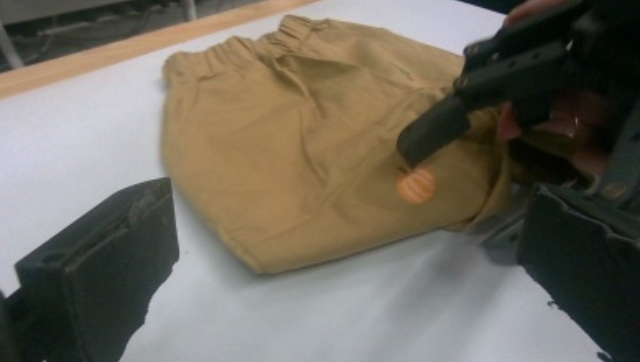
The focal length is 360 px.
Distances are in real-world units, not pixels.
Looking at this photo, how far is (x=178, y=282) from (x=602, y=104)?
23.0 cm

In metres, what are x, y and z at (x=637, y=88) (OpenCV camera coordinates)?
(0.132, -0.039, 0.150)

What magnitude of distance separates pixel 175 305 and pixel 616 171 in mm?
202

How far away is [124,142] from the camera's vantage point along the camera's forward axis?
266mm

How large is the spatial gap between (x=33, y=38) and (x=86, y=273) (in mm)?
2020

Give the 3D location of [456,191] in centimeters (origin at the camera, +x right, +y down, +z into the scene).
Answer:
(8.4, 0.7, 22.1)

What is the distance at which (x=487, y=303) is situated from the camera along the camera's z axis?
0.19 metres

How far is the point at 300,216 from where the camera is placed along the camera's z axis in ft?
0.70

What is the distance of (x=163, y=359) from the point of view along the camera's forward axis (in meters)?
0.16

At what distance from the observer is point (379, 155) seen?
0.23 metres

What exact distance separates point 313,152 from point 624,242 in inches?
7.77

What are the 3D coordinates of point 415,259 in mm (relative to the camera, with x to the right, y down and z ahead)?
(56, 46, 209)

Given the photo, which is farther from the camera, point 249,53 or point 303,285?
point 249,53

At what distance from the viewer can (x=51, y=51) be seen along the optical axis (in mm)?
1589

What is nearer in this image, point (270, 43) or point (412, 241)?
point (412, 241)

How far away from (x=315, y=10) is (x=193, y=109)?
0.939ft

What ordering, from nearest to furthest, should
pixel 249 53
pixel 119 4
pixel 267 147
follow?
pixel 267 147 < pixel 249 53 < pixel 119 4

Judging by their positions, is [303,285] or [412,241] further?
[412,241]

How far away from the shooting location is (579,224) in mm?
70

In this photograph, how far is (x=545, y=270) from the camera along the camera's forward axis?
0.257 ft

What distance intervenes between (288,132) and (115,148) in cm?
12.9

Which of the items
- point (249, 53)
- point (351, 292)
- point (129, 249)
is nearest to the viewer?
point (129, 249)

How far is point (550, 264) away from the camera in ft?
0.25
